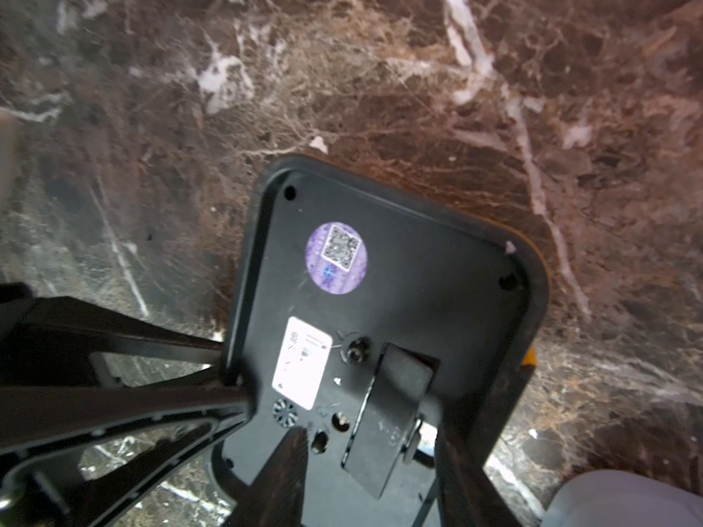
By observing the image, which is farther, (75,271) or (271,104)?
(75,271)

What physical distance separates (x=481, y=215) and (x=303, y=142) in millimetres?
85

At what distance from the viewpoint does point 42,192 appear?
0.22 metres

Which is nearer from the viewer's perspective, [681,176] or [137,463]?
[681,176]

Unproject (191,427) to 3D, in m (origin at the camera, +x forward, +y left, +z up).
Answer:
(0.122, 0.064, -0.062)

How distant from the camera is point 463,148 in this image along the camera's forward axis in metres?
0.12

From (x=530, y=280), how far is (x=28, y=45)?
1.012 ft

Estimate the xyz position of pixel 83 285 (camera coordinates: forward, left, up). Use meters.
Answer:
(0.219, 0.188, -0.015)

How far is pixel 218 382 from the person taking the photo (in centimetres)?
13.3

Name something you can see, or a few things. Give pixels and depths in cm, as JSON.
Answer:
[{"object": "battery cover", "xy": [389, 410], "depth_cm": 10.4}]

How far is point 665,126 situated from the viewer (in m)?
0.09

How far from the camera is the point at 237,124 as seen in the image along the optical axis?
0.15 metres

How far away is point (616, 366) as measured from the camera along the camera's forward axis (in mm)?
105

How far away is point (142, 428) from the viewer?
0.10 metres

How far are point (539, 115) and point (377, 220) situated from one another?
70 mm

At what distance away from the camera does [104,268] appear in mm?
208

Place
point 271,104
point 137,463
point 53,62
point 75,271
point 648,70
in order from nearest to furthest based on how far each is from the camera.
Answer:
1. point 648,70
2. point 137,463
3. point 271,104
4. point 53,62
5. point 75,271
